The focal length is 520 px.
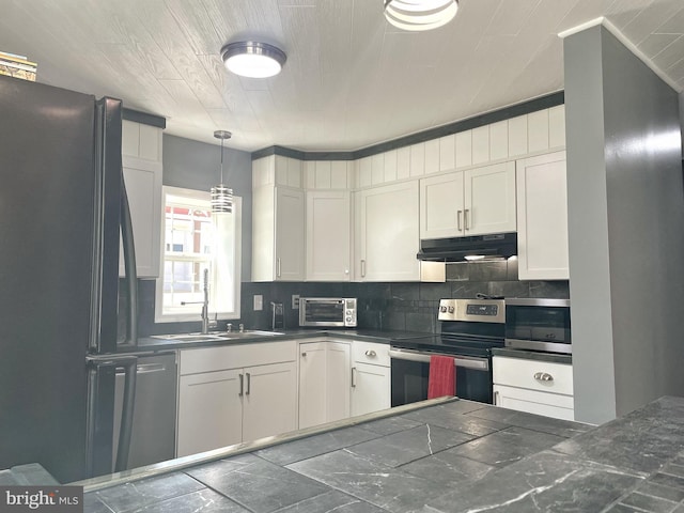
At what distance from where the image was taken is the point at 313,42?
8.11ft

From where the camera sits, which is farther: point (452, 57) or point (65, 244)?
point (452, 57)

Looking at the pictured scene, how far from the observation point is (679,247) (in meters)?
3.15

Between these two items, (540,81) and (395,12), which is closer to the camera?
(395,12)

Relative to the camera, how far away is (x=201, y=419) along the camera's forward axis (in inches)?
131

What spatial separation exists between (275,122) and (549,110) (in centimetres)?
183

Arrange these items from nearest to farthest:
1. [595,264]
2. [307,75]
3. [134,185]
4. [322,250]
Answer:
[595,264] → [307,75] → [134,185] → [322,250]

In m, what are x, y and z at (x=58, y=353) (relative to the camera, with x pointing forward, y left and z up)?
(1.40, 0.77, -0.26)

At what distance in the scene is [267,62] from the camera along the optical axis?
8.39 ft

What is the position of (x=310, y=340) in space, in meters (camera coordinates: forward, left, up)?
(4.01, 0.25, -0.65)

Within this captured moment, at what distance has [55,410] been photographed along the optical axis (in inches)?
54.8

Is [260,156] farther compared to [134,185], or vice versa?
[260,156]

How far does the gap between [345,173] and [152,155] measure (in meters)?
1.63

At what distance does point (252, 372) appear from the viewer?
142 inches

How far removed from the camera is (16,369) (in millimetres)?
1333

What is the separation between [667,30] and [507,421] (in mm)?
2185

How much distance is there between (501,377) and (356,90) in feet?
6.21

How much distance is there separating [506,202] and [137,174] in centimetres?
244

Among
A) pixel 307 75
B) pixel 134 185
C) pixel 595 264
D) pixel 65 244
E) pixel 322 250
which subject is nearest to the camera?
pixel 65 244

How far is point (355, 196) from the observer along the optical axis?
14.6 ft

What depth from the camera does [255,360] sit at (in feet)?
11.9

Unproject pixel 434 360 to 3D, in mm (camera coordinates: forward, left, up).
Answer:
(3260, -584, -659)

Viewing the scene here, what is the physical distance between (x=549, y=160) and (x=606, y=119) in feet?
2.57
